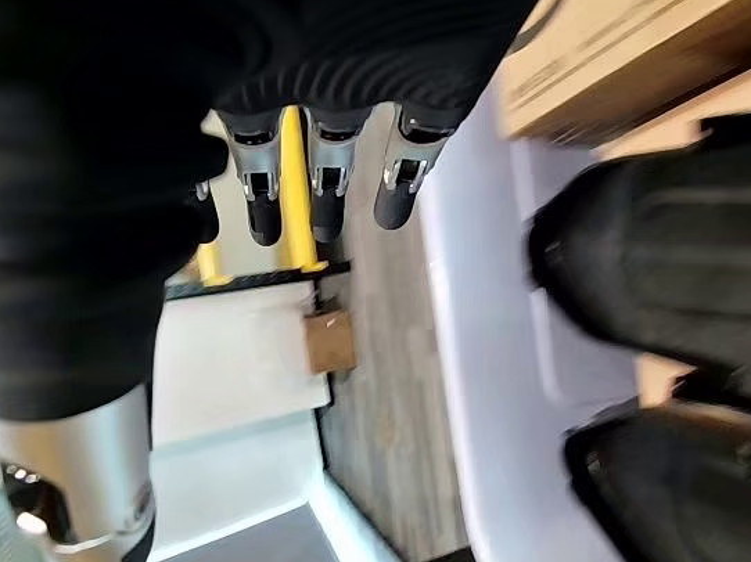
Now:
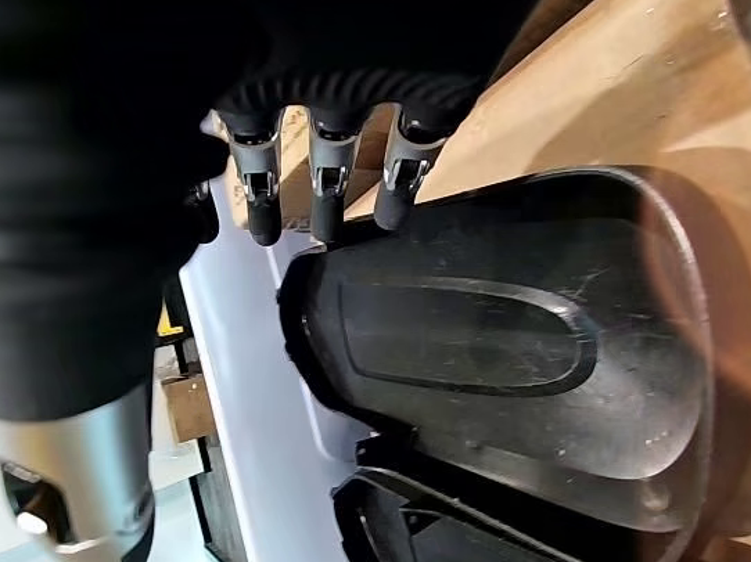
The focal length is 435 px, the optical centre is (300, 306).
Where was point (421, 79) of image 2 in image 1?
on the gripper
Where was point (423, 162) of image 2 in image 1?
on the gripper
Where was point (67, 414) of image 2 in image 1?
on the gripper
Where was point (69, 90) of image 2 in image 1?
on the gripper
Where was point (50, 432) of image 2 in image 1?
on the gripper
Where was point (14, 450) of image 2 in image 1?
on the gripper
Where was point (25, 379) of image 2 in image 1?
on the gripper
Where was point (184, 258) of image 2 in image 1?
on the gripper
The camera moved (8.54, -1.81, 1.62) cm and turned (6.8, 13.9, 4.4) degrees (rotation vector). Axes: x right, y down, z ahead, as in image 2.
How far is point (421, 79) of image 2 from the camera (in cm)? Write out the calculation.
Match in image 1: it moves with the camera, so can't triangulate
Depth ≈ 6.5 cm
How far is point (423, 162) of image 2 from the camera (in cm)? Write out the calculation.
Match in image 1: it moves with the camera, so can't triangulate
Depth ≈ 11.5 cm
